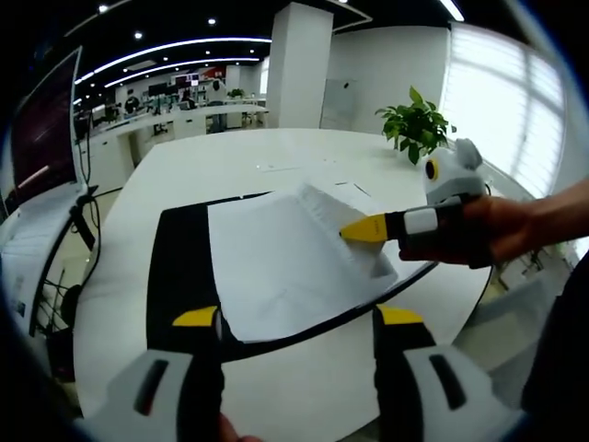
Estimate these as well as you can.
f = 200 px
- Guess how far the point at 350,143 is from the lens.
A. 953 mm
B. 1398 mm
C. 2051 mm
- A.
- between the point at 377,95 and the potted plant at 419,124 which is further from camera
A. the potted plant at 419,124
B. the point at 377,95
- B.
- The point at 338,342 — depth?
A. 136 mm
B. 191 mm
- B.
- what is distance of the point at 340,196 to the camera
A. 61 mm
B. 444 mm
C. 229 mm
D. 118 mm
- B.
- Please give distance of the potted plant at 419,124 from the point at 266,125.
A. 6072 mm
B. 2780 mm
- B.
